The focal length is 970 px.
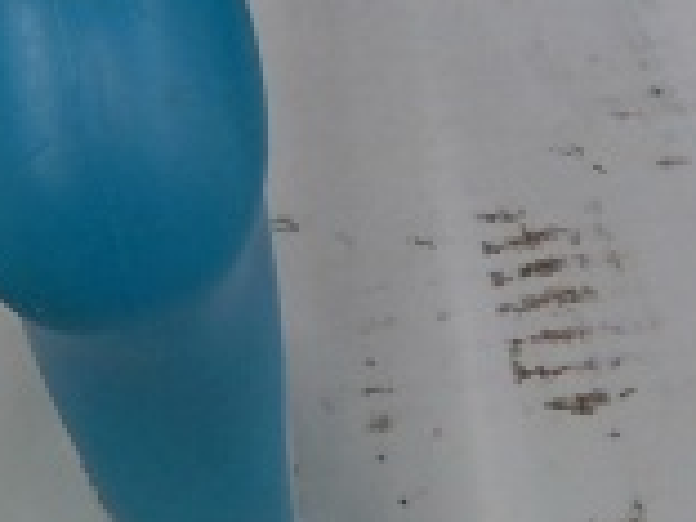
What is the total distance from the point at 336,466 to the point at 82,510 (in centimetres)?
7.0

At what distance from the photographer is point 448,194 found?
32.2 cm

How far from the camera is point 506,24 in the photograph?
0.37 metres

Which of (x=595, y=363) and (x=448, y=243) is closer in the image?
(x=595, y=363)

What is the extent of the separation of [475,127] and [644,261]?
72 mm

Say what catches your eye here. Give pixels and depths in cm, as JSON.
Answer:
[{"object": "bottle", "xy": [127, 194], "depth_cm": 12.5}]

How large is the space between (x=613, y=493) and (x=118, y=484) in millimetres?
139

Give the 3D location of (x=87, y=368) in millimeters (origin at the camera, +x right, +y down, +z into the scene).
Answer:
(-41, 17, 149)

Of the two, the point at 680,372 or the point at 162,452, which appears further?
the point at 680,372

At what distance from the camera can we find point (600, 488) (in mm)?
265

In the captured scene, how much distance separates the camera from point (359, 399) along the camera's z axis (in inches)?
11.01

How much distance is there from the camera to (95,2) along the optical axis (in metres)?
0.12

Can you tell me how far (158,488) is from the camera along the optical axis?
183mm

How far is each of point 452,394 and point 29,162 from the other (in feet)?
0.59

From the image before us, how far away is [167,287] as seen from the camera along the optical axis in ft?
0.44

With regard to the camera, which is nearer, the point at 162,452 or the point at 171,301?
the point at 171,301

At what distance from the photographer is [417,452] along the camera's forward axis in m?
0.27

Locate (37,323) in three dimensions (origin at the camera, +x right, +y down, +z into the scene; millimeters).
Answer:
(-46, 9, 138)
